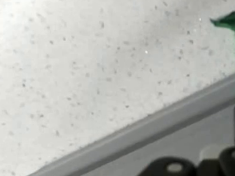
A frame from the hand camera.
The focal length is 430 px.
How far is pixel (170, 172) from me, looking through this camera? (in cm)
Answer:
11.8 cm.
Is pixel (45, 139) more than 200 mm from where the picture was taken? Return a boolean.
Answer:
True
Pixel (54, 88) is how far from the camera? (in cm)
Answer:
30.5 cm.
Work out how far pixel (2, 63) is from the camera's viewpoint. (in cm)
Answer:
31.0 cm.
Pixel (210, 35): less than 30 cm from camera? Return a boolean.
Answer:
True
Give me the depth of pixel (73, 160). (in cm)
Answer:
30.0 cm.
